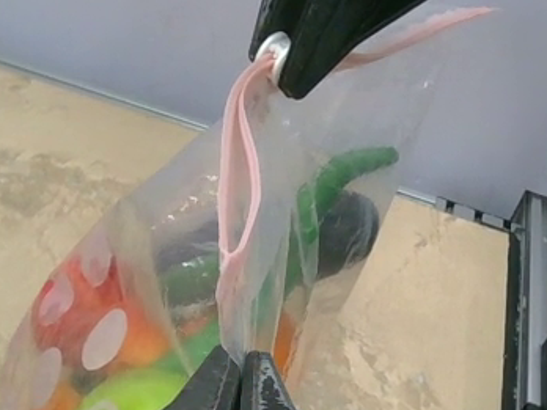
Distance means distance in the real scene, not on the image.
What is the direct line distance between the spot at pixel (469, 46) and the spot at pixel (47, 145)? Around 39.0 centimeters.
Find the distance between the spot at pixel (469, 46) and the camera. Around 61.9 centimeters.
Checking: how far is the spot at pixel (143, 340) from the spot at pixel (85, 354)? Around 3.4 centimeters.
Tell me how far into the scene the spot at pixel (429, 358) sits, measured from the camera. Around 50.1 centimeters.
